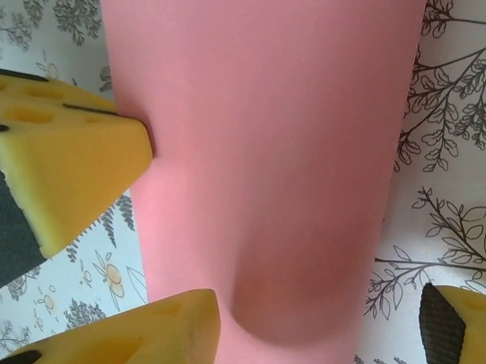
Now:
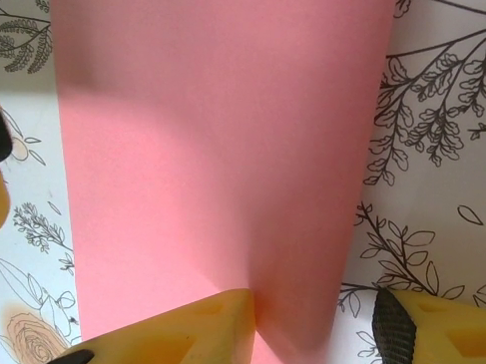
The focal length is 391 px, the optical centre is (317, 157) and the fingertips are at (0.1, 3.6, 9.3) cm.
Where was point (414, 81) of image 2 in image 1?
[455, 83]
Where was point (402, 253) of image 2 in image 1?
[461, 229]
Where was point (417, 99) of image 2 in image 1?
[459, 97]
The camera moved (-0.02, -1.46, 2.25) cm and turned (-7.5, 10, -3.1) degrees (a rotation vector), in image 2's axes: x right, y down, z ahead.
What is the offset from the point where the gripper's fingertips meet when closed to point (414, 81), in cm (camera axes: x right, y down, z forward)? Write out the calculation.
In image 1: (455, 83)
Lens distortion: small
With the camera's turn undone = (455, 83) rotated by (7.5, -10, 3.1) degrees = (390, 39)
Parallax in y = 39 - 81 = -42 px
Pixels from centre = 39 - 157 = -118 px
Depth = (focal length * move down - pixels from centre * move ahead) / parallax = (391 * (-1.46) - (-118) * 2.25) / (-42) = (-570.86 - (-265.5)) / (-42) = -305.36 / (-42) = 7.3 cm
Right of the camera = (x - centre x) * depth / focal length = (414 - 317) * 7.3 / 391 = 1.8 cm
Down from the camera = (y - centre y) * depth / focal length = (81 - 157) * 7.3 / 391 = -1.4 cm
Offset = (right, down, depth) - fingertips = (1.8, -1.4, 7.3) - (0.1, 3.6, 9.3) = (1.7, -5.0, -2.0) cm
Between the fingers? no
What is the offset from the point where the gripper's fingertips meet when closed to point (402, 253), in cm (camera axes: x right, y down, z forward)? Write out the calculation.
In image 1: (461, 229)
Lens distortion: small
With the camera's turn undone = (461, 229) rotated by (7.5, -10, 3.1) degrees = (383, 180)
Parallax in y = 180 - 253 = -73 px
Pixels from centre = 180 - 157 = 23 px
Depth = (focal length * move down - pixels from centre * move ahead) / parallax = (391 * (-1.46) - 23 * 2.25) / (-73) = (-570.86 - 51.75) / (-73) = -622.61 / (-73) = 8.5 cm
Right of the camera = (x - centre x) * depth / focal length = (402 - 317) * 8.5 / 391 = 1.8 cm
Down from the camera = (y - centre y) * depth / focal length = (253 - 157) * 8.5 / 391 = 2.1 cm
Offset = (right, down, depth) - fingertips = (1.8, 2.1, 8.5) - (0.1, 3.6, 9.3) = (1.7, -1.5, -0.8) cm
Between the fingers? maybe
